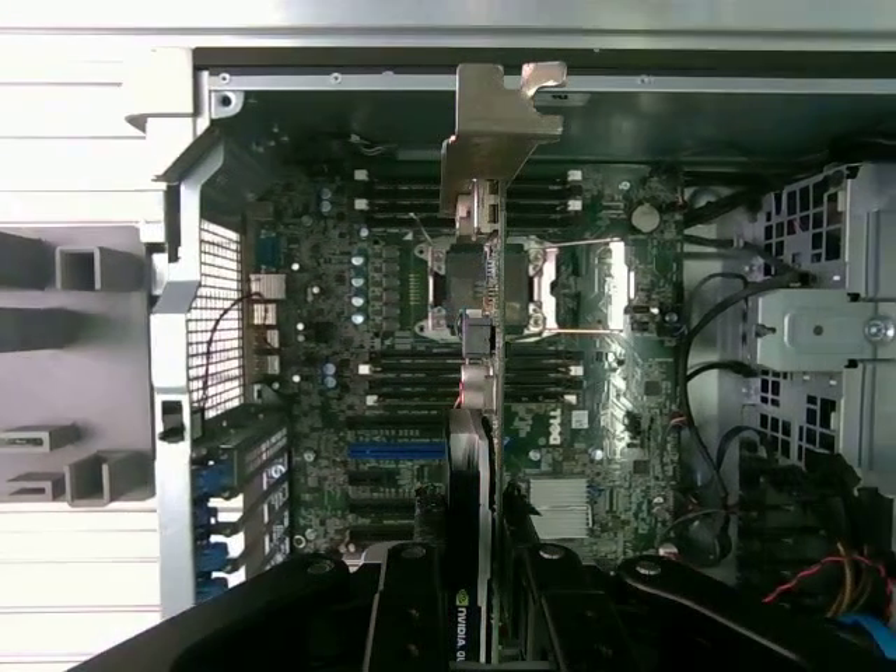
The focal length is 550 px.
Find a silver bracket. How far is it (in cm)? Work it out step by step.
Pixel: (809, 329)
Edges: (826, 290), (826, 370)
Span in the image = 370 - 290 = 80 px
True span: about 4.7 cm
Distance = focal length * true span / span in the image = 550 * 4.7 / 80 = 32.3 cm
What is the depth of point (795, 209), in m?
0.37
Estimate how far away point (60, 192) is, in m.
0.41
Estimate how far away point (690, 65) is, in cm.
24.4
